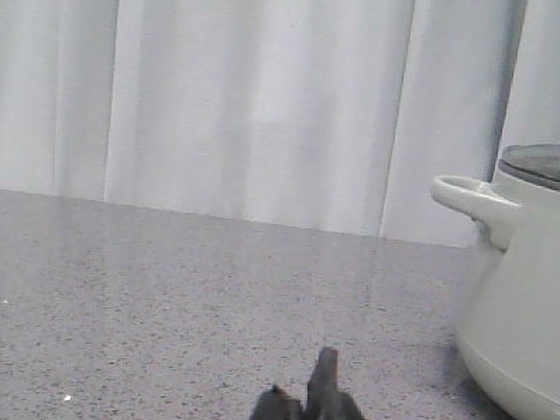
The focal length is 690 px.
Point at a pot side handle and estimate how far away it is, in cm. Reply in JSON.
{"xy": [473, 198], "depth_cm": 35.0}
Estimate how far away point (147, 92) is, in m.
0.742
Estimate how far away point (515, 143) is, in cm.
74.4
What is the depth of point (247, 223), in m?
0.780
